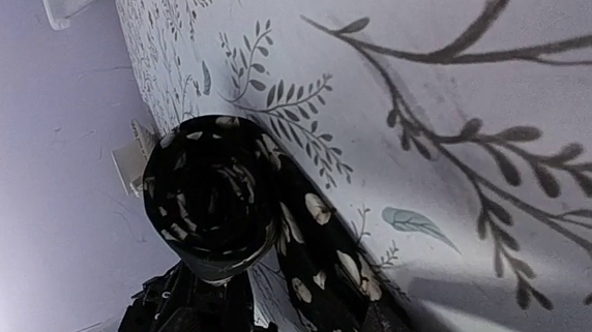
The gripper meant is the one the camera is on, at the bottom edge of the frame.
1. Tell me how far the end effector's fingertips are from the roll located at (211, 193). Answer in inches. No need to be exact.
~3in
